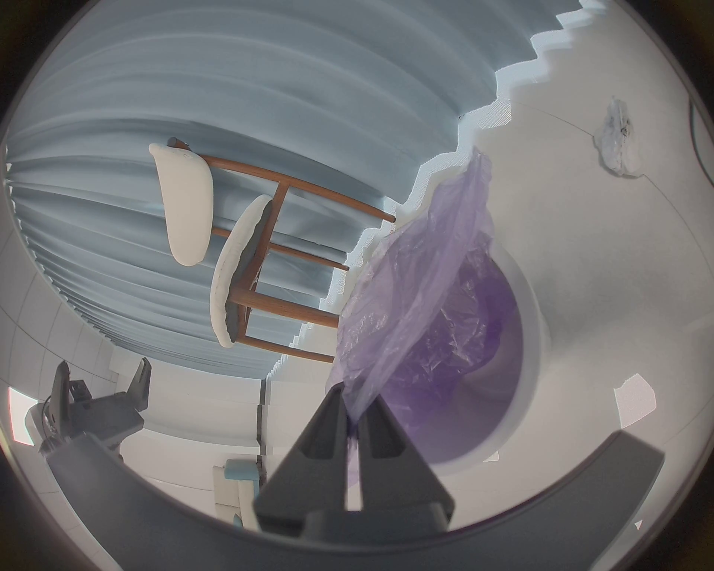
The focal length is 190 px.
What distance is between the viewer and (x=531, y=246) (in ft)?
0.838

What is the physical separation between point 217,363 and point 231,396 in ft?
3.899

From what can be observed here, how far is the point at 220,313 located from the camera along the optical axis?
0.889 ft

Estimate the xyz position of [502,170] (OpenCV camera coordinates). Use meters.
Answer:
(0.312, -0.245, 0.310)

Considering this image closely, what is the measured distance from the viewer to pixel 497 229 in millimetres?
319

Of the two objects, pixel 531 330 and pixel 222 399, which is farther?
pixel 222 399

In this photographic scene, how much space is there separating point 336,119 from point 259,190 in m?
0.362

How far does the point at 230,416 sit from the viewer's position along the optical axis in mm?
2494

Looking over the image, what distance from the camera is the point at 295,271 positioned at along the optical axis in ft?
2.889

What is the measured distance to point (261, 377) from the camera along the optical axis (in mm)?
2780

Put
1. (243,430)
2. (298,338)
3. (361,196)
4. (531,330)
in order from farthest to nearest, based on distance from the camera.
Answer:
(243,430), (298,338), (361,196), (531,330)

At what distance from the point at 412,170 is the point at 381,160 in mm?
114

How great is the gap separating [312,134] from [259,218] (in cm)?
27.1

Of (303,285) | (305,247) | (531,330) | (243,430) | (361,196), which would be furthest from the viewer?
(243,430)

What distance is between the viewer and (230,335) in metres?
0.386

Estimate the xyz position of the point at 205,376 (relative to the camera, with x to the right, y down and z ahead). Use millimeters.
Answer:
(-2549, 1519, 2553)

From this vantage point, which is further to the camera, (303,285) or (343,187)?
(303,285)

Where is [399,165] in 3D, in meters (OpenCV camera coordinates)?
(0.132, -0.363, 0.519)

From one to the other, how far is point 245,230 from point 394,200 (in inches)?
17.83

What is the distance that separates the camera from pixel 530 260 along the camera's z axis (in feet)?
0.837

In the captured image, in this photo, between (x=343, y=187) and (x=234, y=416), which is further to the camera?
(x=234, y=416)

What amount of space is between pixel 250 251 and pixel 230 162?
0.956 ft

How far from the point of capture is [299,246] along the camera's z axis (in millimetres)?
778
